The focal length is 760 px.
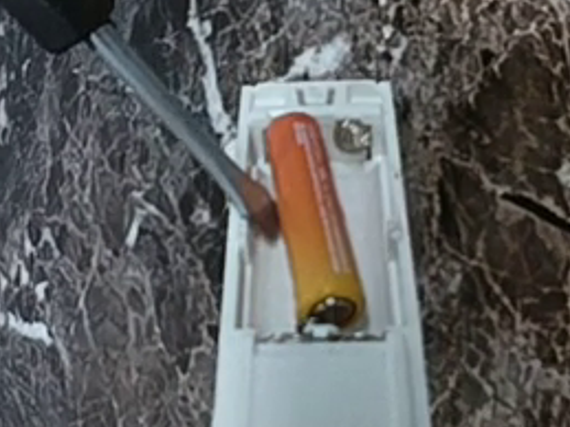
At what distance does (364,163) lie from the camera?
0.428ft

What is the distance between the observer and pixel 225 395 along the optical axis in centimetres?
9.9

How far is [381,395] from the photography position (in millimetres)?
97

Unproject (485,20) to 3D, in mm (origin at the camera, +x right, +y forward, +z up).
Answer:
(40, 146, 39)

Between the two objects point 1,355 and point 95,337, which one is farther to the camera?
point 1,355

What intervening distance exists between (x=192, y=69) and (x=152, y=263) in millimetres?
53

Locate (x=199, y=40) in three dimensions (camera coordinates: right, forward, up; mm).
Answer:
(-23, 194, 45)

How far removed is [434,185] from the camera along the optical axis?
152 mm

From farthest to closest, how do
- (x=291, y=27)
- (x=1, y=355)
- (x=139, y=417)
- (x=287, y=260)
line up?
(x=1, y=355) > (x=139, y=417) > (x=291, y=27) > (x=287, y=260)

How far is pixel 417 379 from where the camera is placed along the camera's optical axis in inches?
3.90

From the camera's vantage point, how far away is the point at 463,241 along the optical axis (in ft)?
0.48

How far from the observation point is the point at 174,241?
0.644 feet

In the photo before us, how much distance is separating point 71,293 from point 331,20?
0.12 metres

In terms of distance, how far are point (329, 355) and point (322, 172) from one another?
3.4 centimetres

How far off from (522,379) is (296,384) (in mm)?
60

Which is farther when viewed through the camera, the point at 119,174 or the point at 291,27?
the point at 119,174

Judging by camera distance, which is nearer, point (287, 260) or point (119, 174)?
point (287, 260)

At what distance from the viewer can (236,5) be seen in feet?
0.61

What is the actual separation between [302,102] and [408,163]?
0.100 feet

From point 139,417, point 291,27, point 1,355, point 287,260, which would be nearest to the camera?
point 287,260

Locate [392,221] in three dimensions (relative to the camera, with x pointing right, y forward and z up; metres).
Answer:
(0.017, 0.120, -0.001)

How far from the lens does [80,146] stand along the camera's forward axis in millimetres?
223

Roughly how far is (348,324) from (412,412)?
18 millimetres
